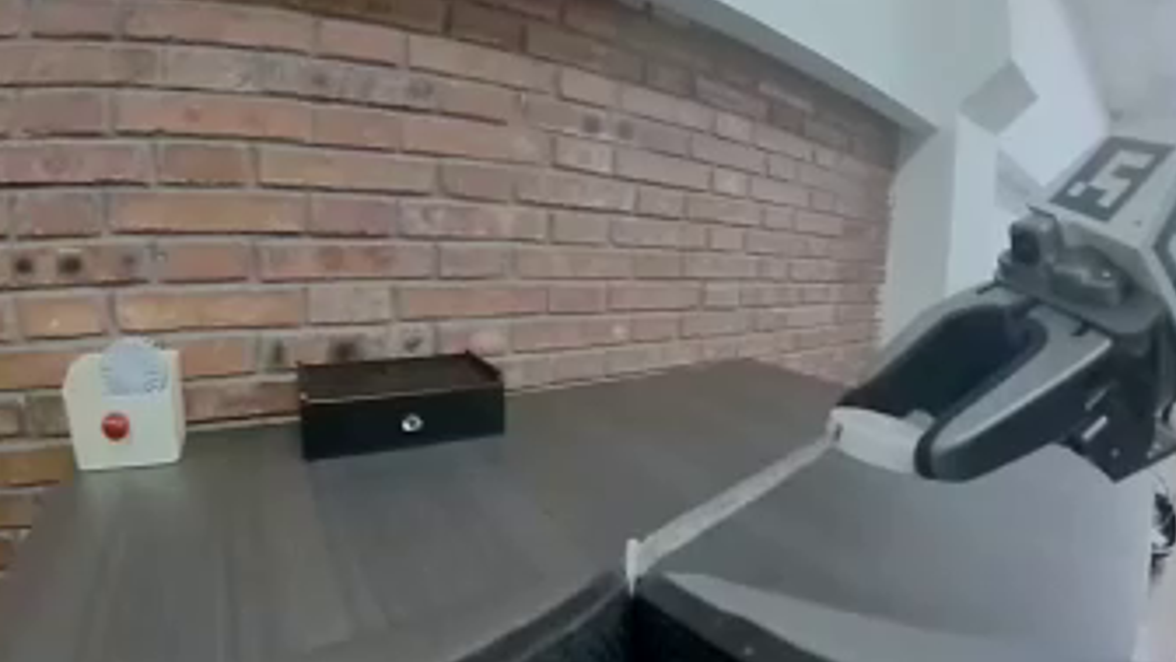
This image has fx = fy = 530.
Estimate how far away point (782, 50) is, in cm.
103.1
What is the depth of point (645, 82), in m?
0.92
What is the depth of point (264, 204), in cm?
58.4
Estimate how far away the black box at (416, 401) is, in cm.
62.7
